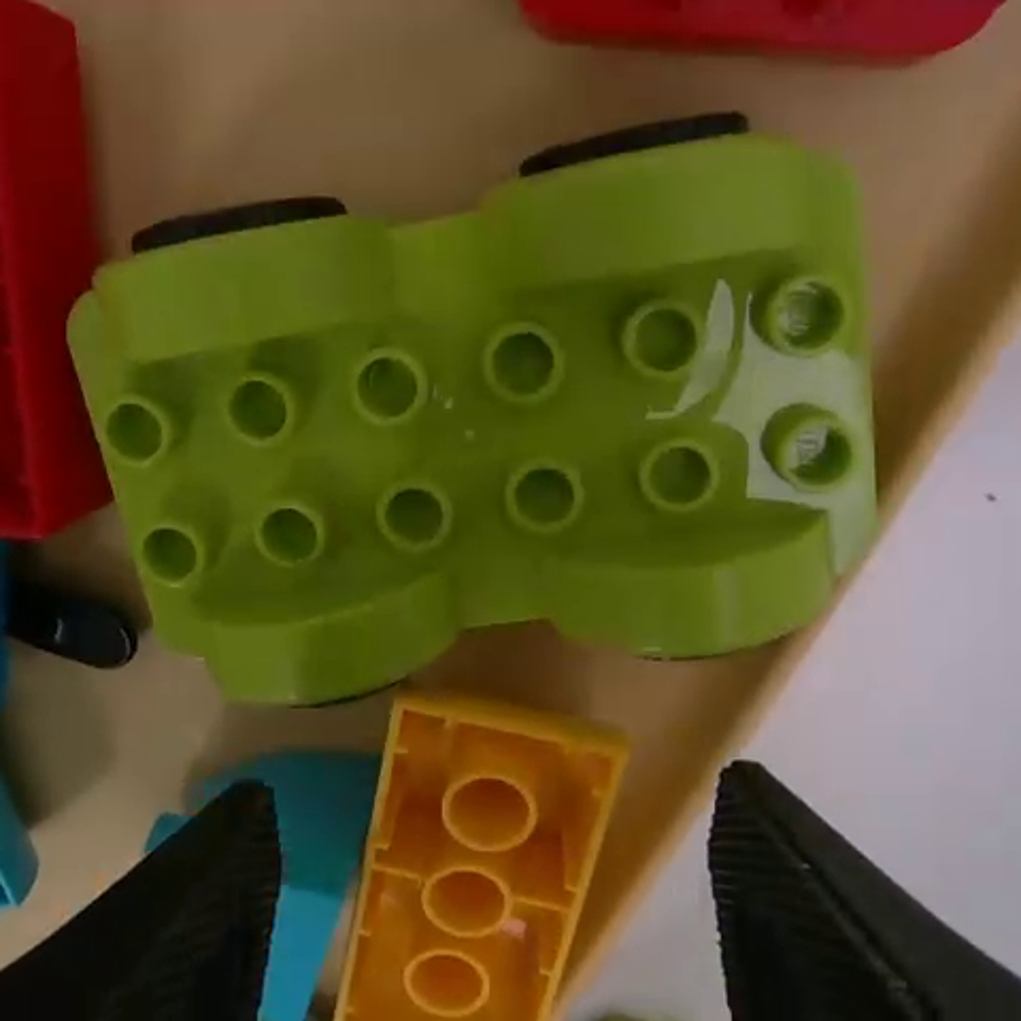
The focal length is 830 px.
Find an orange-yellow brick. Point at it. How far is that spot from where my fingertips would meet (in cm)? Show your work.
Where the fingertips would meet: at (481, 819), depth ≈ 9.5 cm
Orange-yellow brick: at (464, 905), depth ≈ 12.2 cm
Forward = object depth - fingertip depth = 12.2 - 9.5 = 2.7 cm
Right of the fingertips ≈ -0.2 cm
Down from the fingertips ≈ 2.2 cm
Total distance = √(forward² + right² + down²) = √(2.7² + (-0.2)² + 2.2²) = 3.5 cm
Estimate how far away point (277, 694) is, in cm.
10.3
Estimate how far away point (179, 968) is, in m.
0.065
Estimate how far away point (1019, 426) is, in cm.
11.9
